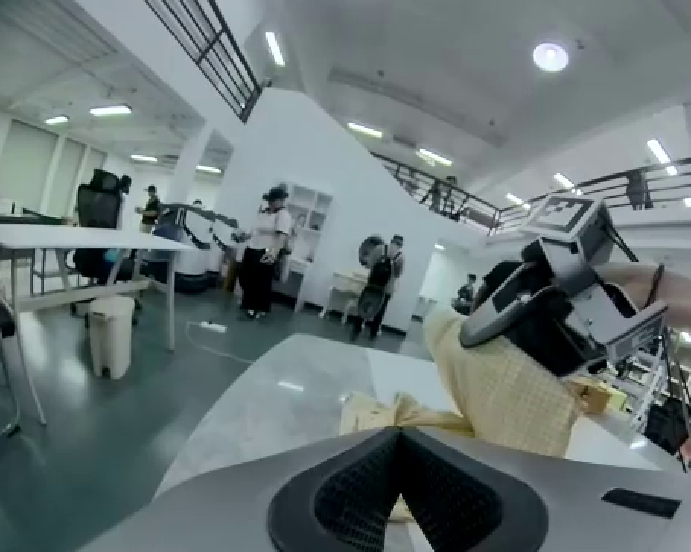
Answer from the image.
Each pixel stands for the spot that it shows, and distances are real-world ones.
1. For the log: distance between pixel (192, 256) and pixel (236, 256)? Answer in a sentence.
The real-world distance between pixel (192, 256) and pixel (236, 256) is approximately 0.70 metres.
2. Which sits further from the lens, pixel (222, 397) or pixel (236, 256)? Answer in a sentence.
When pixel (236, 256) and pixel (222, 397) are compared by camera distance, the farther is pixel (236, 256).
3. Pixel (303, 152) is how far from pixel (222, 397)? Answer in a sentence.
A straight line from pixel (222, 397) to pixel (303, 152) would be 4.30 metres long.
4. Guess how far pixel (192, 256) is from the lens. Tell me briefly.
In camera coordinates, pixel (192, 256) has a depth of 2.88 metres.
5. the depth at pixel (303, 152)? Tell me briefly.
Pixel (303, 152) lies at roughly 3.89 metres from the camera.
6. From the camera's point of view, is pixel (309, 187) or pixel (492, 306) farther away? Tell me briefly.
For pixel (492, 306) versus pixel (309, 187), the deeper object is pixel (309, 187).
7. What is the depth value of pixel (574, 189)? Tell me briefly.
In camera coordinates, pixel (574, 189) has a depth of 2.87 metres.
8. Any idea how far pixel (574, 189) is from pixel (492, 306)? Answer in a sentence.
The real-world distance between pixel (574, 189) and pixel (492, 306) is approximately 5.03 metres.
